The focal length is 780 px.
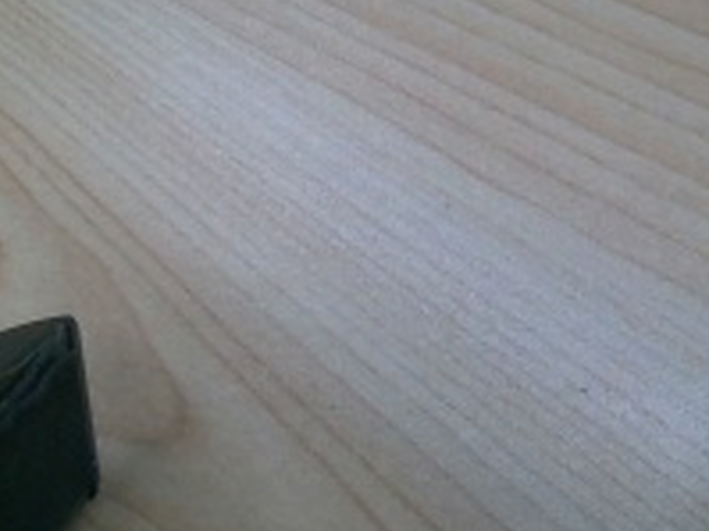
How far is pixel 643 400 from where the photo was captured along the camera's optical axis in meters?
0.099

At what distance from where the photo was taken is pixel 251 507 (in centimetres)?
9.6

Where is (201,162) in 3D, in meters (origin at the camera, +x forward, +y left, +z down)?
(0.121, 0.023, -0.016)

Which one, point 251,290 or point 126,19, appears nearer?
point 251,290

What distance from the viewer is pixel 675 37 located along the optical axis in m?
0.128

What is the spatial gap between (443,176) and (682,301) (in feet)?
0.127

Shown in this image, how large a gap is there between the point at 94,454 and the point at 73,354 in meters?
0.020

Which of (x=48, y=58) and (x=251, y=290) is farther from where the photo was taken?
(x=48, y=58)

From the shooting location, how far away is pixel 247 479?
0.098 meters

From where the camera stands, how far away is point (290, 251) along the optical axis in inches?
4.43

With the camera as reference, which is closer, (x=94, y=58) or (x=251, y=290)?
(x=251, y=290)

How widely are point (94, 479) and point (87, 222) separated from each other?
0.039m

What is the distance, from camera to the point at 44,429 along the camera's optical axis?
0.075 meters

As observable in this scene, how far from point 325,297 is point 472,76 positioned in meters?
0.045

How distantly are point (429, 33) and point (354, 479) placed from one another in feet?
0.246

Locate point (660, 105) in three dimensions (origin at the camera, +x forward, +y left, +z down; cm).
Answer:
(12.1, -4.9, -2.6)

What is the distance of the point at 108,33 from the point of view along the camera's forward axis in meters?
0.134

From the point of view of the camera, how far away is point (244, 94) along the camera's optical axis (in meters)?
0.126

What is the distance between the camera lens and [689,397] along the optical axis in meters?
0.099

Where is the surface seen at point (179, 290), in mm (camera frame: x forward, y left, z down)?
(110, 24, 4)

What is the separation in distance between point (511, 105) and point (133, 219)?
0.061 metres
